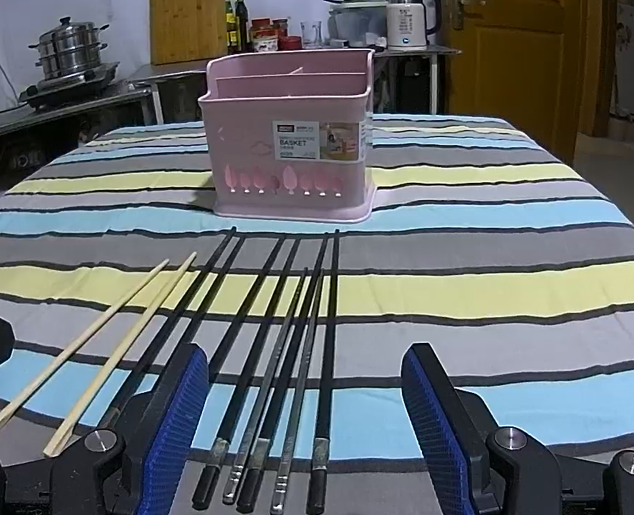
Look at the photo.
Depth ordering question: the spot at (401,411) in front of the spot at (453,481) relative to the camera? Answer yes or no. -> No
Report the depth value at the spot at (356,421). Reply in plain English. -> 20.5 cm or so.
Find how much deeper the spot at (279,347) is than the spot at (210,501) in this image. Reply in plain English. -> The spot at (279,347) is 8.5 cm farther back.
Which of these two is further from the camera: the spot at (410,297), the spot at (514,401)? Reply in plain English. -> The spot at (410,297) is deeper.
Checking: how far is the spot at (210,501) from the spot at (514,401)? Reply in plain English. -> It comes to 15.6 cm.
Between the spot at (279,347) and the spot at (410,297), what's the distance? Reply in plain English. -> My estimate is 9.3 cm.
